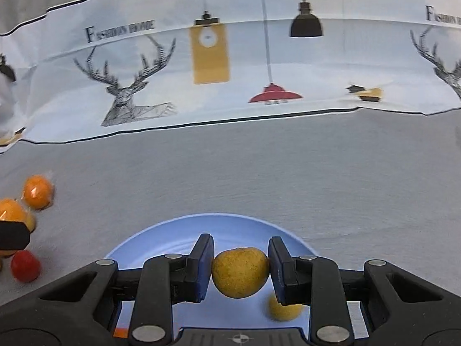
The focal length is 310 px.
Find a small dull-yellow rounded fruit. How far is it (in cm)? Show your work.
Location: (240, 276)
Endpoints: (239, 247), (241, 298)
Size in the image = sqrt((241 - 239)**2 + (298 - 247)**2) = 51 px
True size ~ 2.2 cm
Distance = focal length * true size / size in the image = 310 * 2.2 / 51 = 13.4 cm
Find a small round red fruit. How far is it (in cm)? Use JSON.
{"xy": [24, 266], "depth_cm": 23.2}
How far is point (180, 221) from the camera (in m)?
0.264
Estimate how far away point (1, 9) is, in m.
0.430
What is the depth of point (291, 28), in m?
0.489
